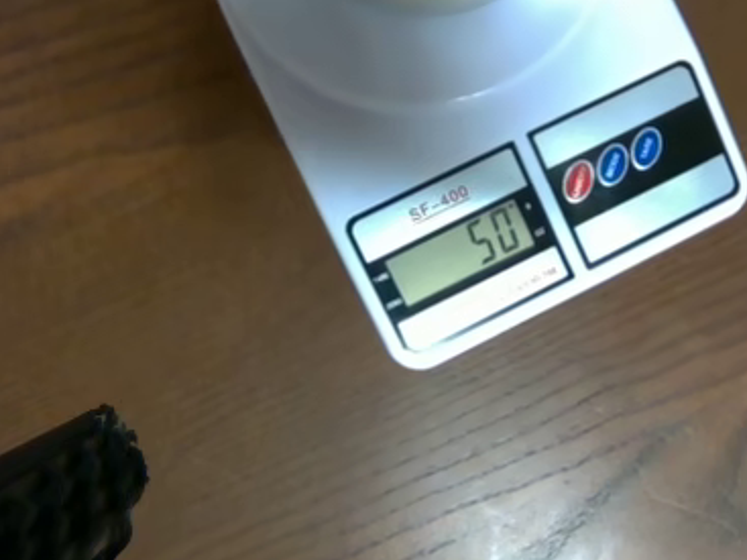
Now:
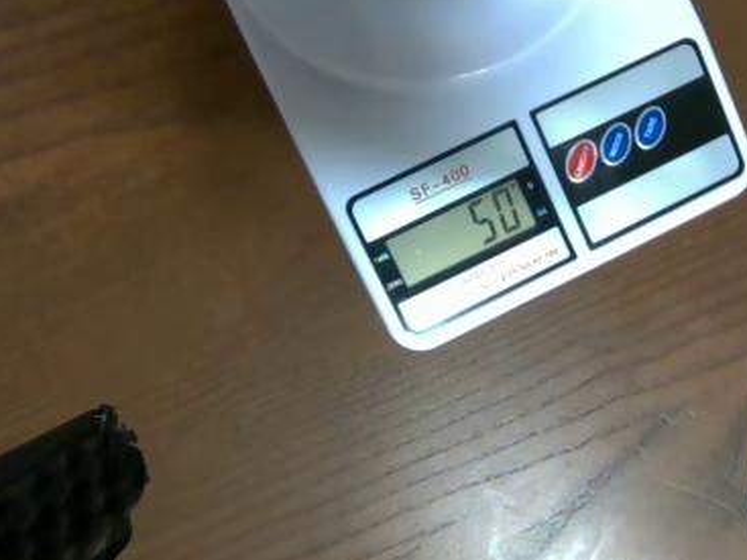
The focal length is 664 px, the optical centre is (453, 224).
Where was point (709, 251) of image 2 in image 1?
[705, 270]
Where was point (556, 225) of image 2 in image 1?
[554, 244]
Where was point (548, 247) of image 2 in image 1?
[546, 266]
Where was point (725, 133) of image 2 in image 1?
[720, 153]
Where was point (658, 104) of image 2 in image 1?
[654, 125]
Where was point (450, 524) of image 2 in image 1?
[449, 543]
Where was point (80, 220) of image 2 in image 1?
[83, 240]
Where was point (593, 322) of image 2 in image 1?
[591, 341]
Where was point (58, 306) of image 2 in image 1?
[60, 325]
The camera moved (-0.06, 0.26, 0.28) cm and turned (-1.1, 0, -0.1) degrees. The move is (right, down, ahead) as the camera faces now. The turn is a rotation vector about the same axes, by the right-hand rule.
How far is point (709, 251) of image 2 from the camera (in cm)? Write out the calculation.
In image 1: (705, 270)
Lens distortion: small
Corrected for the turn = (705, 270) rotated by (1.1, 0, 0.1) degrees = (705, 258)
Parallax in y = 258 - 251 = 7 px, too small to triangulate
Depth by eye ≈ 26.3 cm
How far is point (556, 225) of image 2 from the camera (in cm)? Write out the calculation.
In image 1: (554, 244)
Lens distortion: small
Corrected for the turn = (554, 244) rotated by (1.1, 0, 0.1) degrees = (554, 231)
Parallax in y = 231 - 225 = 6 px, too small to triangulate
Depth by eye ≈ 24.1 cm
